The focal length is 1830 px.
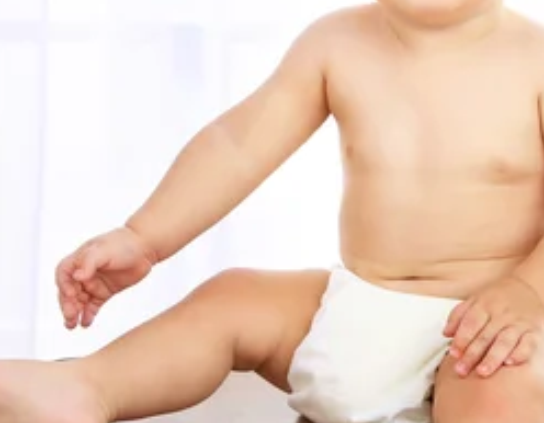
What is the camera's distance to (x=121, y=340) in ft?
4.27

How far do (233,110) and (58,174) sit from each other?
0.67 m

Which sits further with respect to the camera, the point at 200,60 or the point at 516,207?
the point at 200,60

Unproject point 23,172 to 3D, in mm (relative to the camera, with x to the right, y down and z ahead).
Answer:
(-270, -43, 1984)

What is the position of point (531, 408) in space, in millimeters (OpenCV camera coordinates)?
(171, 130, 1195)

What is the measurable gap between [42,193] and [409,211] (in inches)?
29.9

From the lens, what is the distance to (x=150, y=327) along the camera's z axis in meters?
1.31

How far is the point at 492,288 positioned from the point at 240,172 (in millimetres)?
229

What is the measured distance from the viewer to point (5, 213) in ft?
6.55

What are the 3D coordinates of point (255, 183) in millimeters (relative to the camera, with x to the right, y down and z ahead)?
(-13, -22, 1393)

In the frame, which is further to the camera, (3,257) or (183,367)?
(3,257)

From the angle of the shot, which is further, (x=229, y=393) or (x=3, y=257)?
(x=3, y=257)

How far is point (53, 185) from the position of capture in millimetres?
2040

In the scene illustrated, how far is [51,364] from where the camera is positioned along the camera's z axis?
49.2 inches

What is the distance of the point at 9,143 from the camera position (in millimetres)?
1981

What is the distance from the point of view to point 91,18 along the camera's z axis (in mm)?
2013

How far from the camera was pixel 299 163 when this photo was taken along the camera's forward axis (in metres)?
2.07

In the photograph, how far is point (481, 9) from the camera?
1.32 meters

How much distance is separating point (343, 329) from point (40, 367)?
0.22 m

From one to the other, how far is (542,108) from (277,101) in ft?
0.66

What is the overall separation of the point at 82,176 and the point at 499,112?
0.82 meters
